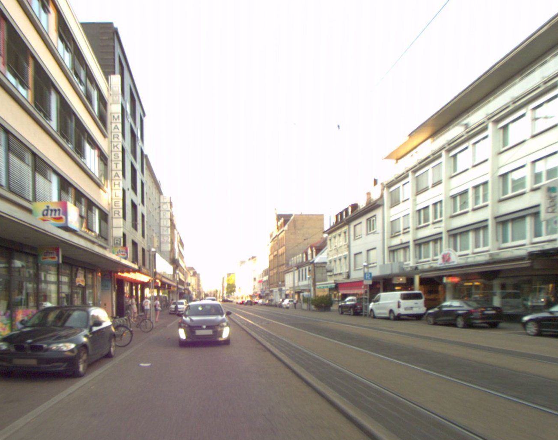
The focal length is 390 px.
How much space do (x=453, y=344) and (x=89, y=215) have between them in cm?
1763

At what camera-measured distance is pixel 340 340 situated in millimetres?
13442

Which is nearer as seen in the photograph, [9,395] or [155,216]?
[9,395]

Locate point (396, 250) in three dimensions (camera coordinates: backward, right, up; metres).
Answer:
(-38.22, 10.10, -3.09)

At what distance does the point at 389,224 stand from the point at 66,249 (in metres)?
31.4

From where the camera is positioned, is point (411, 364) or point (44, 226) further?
point (44, 226)

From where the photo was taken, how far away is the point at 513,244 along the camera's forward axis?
24.8 meters

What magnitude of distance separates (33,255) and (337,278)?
42363 mm

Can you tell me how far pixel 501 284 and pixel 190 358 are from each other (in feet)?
69.9

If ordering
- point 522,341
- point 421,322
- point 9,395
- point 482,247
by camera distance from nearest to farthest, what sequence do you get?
point 9,395
point 522,341
point 421,322
point 482,247

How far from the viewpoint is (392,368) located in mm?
8575

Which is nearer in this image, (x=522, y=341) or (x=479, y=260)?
(x=522, y=341)

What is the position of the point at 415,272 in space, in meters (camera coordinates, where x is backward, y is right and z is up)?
(-30.83, 9.63, -4.06)

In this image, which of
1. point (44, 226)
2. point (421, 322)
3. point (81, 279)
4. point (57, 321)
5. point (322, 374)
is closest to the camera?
point (322, 374)

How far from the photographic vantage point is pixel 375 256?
41535mm

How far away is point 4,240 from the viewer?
10.5 meters

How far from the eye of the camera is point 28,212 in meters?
13.1

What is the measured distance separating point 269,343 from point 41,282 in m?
8.94

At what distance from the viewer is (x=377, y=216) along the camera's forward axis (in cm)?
4126

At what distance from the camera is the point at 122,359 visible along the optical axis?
32.3 feet

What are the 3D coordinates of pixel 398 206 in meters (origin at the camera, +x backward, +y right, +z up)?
(-38.39, 10.02, 0.85)

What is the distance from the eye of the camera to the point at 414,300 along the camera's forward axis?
26.9m

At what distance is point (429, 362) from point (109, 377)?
23.8 ft
